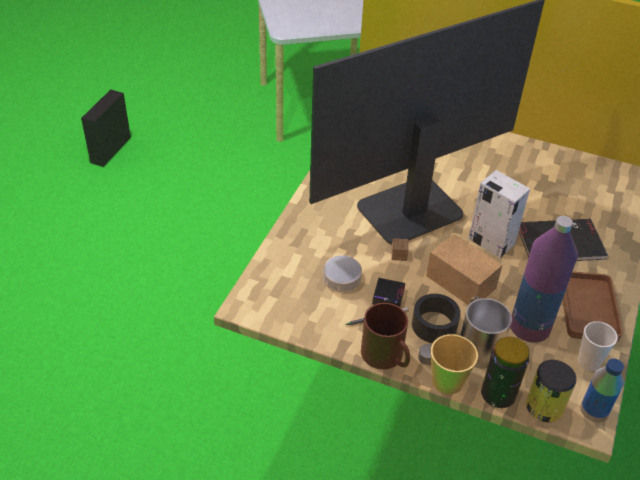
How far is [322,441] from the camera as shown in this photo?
7.634 ft

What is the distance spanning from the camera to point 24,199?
117.28 inches

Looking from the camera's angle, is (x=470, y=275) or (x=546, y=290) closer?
(x=546, y=290)

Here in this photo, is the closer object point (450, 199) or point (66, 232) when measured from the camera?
point (450, 199)

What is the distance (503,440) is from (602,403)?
79.7cm

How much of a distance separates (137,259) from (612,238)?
1523mm

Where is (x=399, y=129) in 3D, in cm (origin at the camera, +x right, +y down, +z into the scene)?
(17.2, -23.9, 182.4)

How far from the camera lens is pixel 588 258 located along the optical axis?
1.942m

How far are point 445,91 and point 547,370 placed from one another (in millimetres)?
634

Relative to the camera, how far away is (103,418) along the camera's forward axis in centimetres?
235.7

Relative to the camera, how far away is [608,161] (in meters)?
2.202

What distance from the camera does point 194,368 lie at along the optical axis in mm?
2487

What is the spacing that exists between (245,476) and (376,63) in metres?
1.181

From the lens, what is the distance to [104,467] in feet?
7.384

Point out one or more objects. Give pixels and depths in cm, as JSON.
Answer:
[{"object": "can", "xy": [550, 390], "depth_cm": 155.9}, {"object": "cube", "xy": [399, 249], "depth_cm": 190.1}]

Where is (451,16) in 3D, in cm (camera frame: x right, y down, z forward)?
(33.1, -56.2, 211.6)

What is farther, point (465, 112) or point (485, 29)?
point (465, 112)

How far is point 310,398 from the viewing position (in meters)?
2.425
